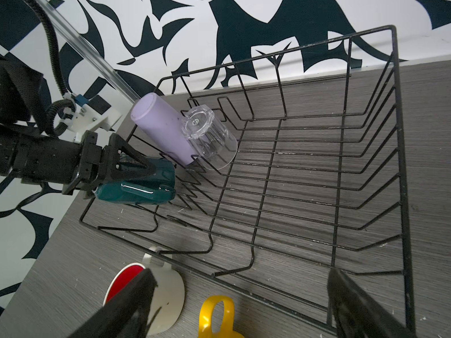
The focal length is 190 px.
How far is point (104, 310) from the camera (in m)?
0.067
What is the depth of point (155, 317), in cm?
25.7
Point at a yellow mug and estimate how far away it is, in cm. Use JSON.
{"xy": [228, 324], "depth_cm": 24.4}
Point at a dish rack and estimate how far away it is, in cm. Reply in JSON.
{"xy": [302, 209], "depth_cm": 29.9}
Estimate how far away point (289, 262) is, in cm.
27.5
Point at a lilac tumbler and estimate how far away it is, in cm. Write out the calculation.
Position in the image: (153, 115)
Endpoints: (154, 141), (181, 115)
Size in pixels = √((181 - 154)² + (141 - 115)²) = 37 px
True size ≈ 6.8 cm
Depth = focal length × true size / size in pixels = 190 × 6.8 / 37 = 34.9 cm
